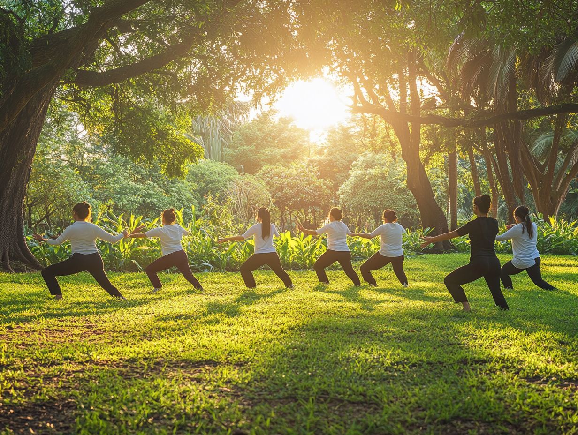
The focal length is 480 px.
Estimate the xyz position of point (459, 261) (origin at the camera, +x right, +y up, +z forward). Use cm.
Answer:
(570, -147, 1605)

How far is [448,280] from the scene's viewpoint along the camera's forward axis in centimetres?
670

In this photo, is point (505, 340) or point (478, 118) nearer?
point (505, 340)

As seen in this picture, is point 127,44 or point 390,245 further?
point 127,44

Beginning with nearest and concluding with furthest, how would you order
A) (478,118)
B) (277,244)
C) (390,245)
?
(390,245)
(277,244)
(478,118)

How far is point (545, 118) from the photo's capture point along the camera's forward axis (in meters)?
24.9

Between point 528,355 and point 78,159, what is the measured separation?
93.6 feet

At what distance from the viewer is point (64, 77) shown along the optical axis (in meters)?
10.4

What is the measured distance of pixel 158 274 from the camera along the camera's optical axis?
11602 millimetres

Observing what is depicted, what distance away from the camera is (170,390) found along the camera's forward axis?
366 centimetres

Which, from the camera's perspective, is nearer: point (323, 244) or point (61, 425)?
point (61, 425)

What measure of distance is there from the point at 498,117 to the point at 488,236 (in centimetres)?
823

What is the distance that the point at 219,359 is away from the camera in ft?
14.6

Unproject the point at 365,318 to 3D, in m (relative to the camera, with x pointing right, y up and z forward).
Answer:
(1.01, -1.33, 6.33)

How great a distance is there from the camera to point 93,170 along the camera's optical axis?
2845 cm

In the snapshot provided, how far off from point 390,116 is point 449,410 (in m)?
16.8

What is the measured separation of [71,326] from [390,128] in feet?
68.8

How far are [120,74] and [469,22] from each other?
8.53 meters

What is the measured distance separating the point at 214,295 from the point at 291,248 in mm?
5039

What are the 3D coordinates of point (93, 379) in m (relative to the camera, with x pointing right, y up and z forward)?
(-1.61, -1.33, 3.94)

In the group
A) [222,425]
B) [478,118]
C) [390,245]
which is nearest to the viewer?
[222,425]

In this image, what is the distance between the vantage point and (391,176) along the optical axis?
37.3 meters

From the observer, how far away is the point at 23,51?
695 centimetres
